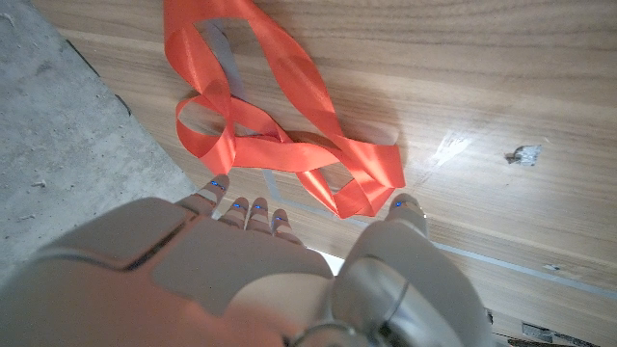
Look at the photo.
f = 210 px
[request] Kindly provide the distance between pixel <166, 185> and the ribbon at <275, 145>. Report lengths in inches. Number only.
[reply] 12.6
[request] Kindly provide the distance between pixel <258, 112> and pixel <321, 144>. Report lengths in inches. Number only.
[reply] 3.0
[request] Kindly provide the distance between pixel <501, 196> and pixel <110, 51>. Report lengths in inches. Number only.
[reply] 17.5
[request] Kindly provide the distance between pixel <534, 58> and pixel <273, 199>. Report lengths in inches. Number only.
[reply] 14.4
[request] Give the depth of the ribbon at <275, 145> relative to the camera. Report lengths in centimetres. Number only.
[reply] 24.8
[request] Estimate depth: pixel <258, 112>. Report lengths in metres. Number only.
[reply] 0.237
